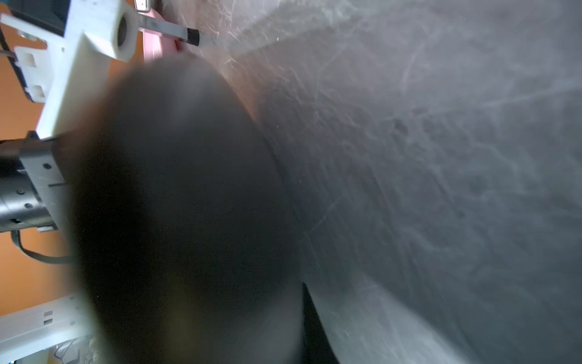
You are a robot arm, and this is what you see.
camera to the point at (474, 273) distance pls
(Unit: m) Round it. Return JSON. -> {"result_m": 0.07}
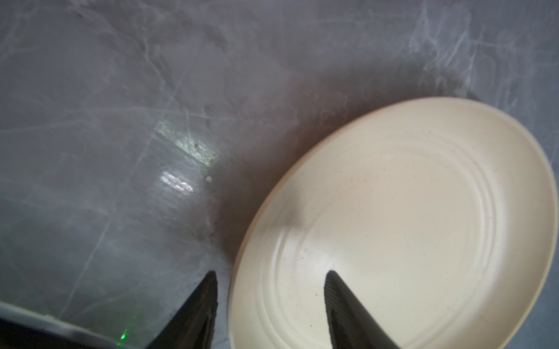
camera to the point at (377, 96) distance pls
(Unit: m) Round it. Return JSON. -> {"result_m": 0.11}
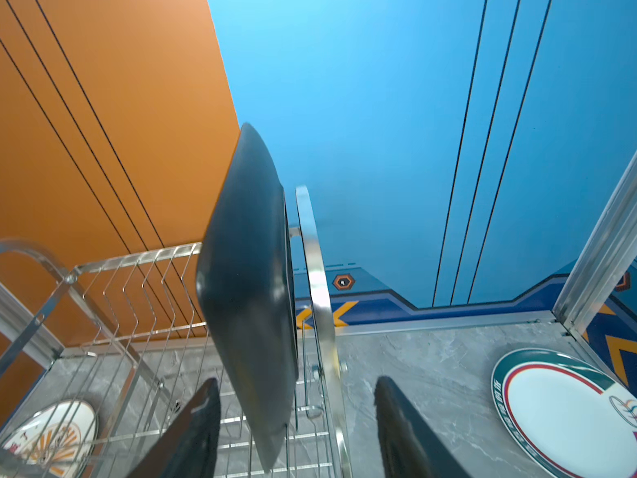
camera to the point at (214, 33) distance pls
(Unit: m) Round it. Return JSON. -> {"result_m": 0.33}
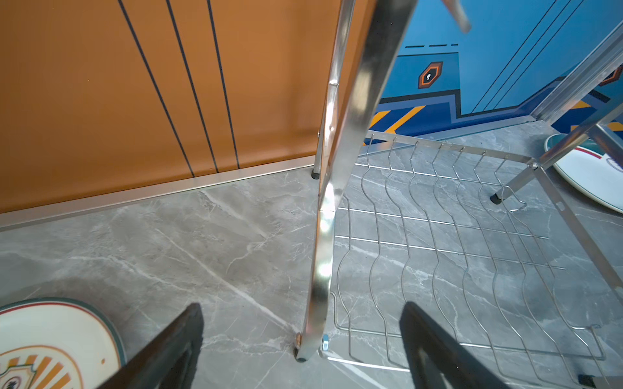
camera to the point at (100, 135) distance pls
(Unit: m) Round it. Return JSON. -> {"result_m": 0.27}
